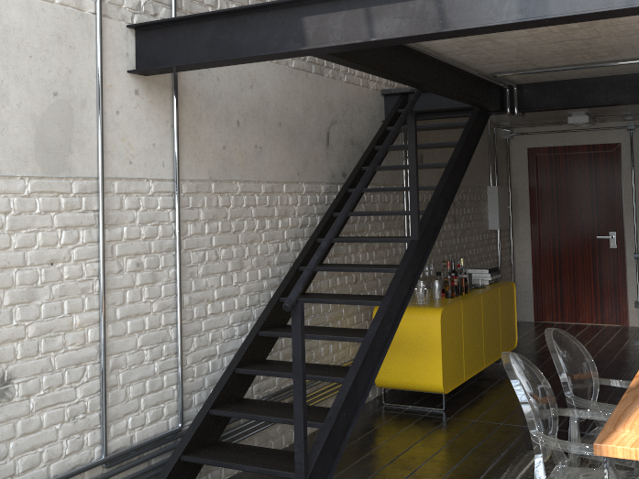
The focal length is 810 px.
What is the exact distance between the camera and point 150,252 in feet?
13.8

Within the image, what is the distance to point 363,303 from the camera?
15.2 ft

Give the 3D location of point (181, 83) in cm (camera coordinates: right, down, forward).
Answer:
(-76, -85, 439)

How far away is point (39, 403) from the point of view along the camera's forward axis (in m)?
3.54

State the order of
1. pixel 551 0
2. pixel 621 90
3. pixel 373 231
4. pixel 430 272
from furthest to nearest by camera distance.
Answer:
pixel 430 272
pixel 373 231
pixel 621 90
pixel 551 0

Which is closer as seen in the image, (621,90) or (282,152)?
(282,152)

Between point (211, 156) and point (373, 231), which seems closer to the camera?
point (211, 156)

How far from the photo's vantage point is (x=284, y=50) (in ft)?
11.7

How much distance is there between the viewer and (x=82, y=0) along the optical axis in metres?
3.71

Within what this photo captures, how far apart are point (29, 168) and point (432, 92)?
266 cm

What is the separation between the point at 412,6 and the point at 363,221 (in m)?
3.26

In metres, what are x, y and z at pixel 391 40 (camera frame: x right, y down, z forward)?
(0.30, -0.84, 3.36)

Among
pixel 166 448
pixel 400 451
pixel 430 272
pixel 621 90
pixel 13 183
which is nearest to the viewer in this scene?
pixel 13 183

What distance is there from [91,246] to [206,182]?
984 mm

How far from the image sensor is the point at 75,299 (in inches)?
146

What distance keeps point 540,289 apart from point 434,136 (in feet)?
11.2

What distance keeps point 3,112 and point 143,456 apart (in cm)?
184

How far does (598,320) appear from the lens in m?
10.2

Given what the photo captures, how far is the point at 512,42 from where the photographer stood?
15.2ft

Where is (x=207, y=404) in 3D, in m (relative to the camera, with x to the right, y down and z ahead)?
(-0.58, 0.85, 4.30)

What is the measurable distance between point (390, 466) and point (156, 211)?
211cm

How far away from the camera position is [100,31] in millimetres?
3782

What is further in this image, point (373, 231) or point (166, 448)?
point (373, 231)
